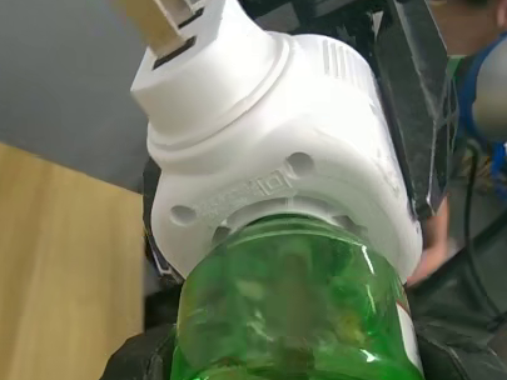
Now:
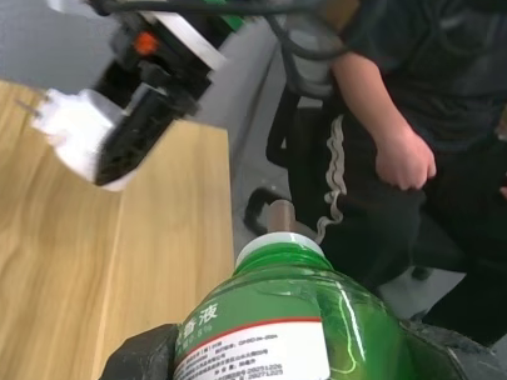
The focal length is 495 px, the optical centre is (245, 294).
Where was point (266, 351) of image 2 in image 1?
moved
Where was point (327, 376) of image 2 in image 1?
moved
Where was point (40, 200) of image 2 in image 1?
out of view
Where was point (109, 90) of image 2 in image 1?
moved
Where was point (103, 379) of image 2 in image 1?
on the gripper
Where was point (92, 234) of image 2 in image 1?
[1, 303]
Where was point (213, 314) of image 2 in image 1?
moved
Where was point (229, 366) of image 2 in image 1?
moved
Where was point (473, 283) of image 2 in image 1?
hidden
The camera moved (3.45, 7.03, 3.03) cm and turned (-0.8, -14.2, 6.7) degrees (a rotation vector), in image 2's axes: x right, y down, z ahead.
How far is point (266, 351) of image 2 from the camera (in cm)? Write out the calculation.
Match in image 1: it moved, so can't triangulate
Depth ≈ 7.0 cm
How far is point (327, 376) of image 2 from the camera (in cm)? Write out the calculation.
Match in image 1: it moved, so can't triangulate
Depth ≈ 6.8 cm
